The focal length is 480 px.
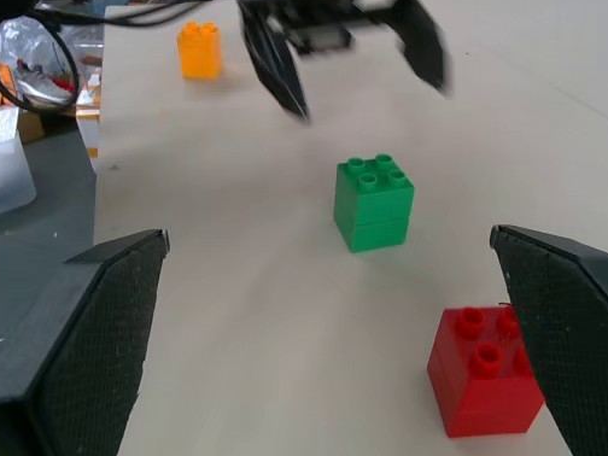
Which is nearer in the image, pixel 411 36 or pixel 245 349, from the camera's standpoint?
pixel 245 349

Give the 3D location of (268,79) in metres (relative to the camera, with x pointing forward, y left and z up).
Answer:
(0.262, 0.020, 0.083)

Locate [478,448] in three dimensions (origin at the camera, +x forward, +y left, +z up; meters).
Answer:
(0.171, -0.062, -0.078)

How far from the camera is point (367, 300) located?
0.736 ft

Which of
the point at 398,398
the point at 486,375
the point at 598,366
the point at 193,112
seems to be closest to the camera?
the point at 598,366

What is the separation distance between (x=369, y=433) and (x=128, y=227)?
0.547 feet

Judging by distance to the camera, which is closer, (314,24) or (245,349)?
(245,349)

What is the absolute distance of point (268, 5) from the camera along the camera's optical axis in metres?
0.249

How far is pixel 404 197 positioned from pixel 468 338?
89 mm

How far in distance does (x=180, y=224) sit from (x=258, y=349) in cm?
9.6

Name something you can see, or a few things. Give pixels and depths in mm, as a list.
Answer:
- orange-yellow cube [198,50]: 400 mm

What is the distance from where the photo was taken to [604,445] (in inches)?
2.70

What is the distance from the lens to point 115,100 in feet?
1.256

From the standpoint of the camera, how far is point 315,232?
263 mm

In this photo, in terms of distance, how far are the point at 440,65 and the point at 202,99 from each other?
0.680 feet

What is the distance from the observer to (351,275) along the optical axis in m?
0.238

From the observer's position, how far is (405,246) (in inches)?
10.03

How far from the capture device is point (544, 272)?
84mm
